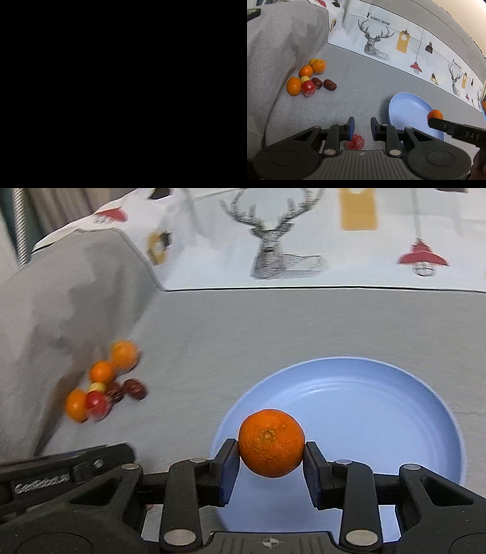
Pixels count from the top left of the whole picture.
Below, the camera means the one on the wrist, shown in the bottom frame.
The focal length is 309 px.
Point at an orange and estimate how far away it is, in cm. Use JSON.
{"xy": [271, 443], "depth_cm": 13.2}
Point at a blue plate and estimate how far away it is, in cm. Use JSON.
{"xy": [418, 387], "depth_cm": 24.7}
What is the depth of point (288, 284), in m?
0.448
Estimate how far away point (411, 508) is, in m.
0.069
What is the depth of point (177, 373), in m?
0.357
